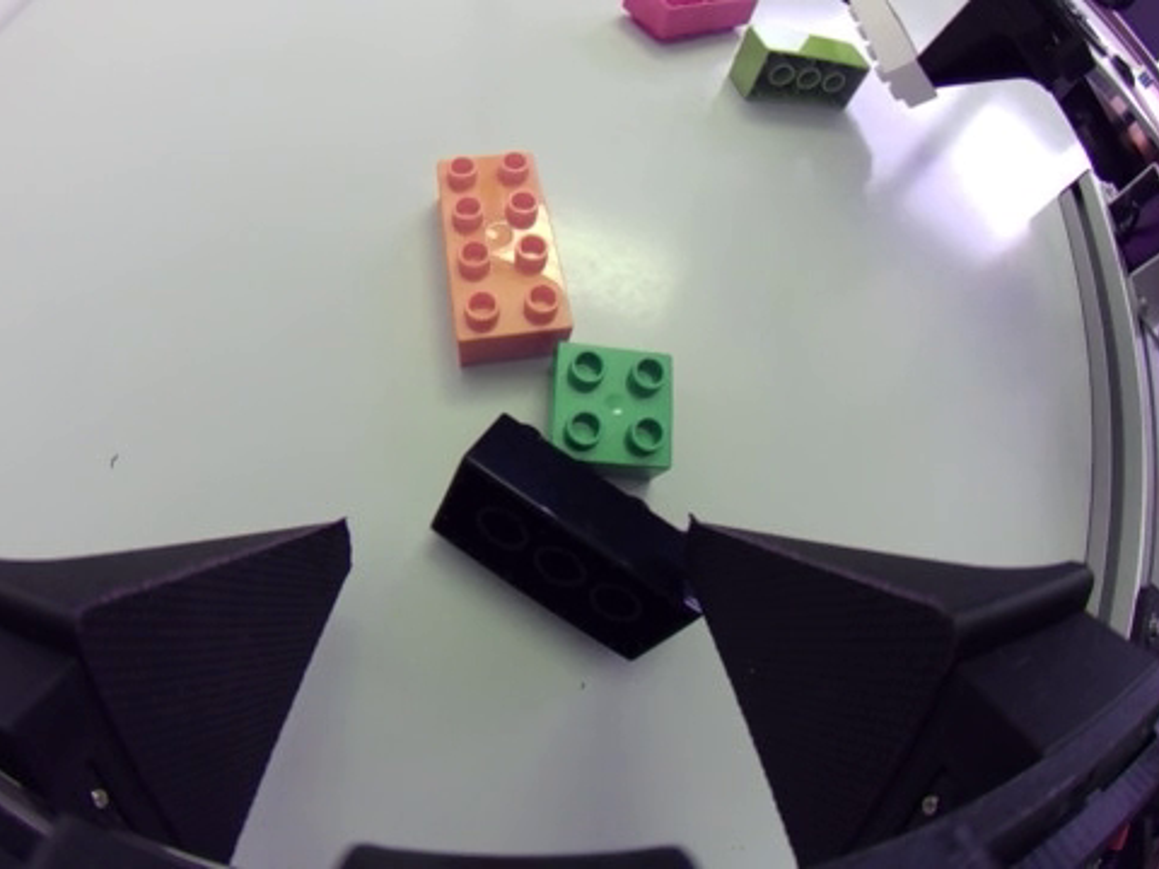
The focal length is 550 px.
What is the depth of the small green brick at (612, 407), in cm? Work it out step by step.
Physical size ≈ 3.2 cm
Endpoints: (551, 400), (673, 415)
Size in the image = √((673 - 551)² + (415 - 400)²) = 123 px
Depth = focal length · physical size / size in the image = 550 · 3.2 / 123 = 14.3 cm
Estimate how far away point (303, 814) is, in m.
0.116
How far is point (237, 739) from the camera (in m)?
0.062
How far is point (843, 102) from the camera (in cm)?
20.5
